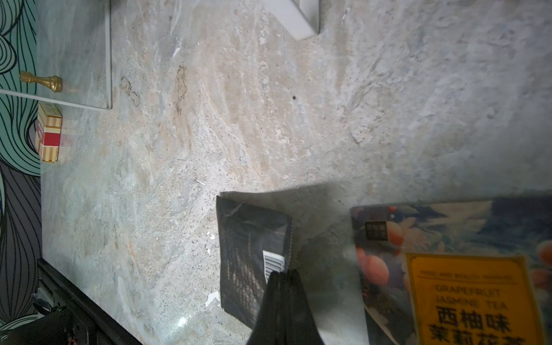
1. Distance of the surface at x=449, y=312 from the lens?
around 77mm
2. Range to the grapefruit jasmine tea bag at pixel x=447, y=269?
around 78mm
3. How far does the black tea bag at pixel x=247, y=253 sit from the surface at x=370, y=168?
around 92mm
4. camera to the table at pixel x=239, y=104 distance pls
around 138mm
5. Is the black tea bag at pixel x=247, y=253 nearer to the camera than the surface at x=201, y=331, or the other way round?
the black tea bag at pixel x=247, y=253
6. in the picture how much farther away the surface at x=89, y=72 is than the surface at x=370, y=168
around 182mm
